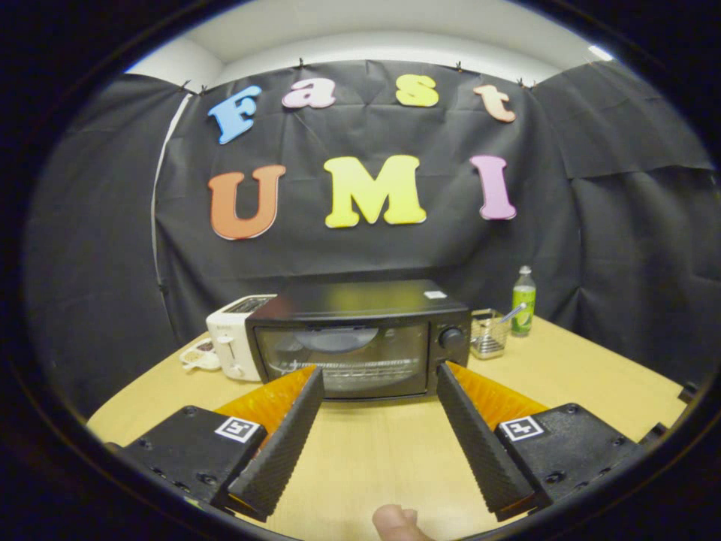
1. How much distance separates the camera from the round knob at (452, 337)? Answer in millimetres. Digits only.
317
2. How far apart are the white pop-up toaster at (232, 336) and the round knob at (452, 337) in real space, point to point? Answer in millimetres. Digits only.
394
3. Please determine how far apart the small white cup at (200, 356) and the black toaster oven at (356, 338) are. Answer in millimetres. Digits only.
471
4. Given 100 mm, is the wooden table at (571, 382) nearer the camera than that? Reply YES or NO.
NO
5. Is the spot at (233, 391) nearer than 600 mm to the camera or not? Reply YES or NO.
YES
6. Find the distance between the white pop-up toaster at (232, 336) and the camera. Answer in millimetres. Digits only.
416
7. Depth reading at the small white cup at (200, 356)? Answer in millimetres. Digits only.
502
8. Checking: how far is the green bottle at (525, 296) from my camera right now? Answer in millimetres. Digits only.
524
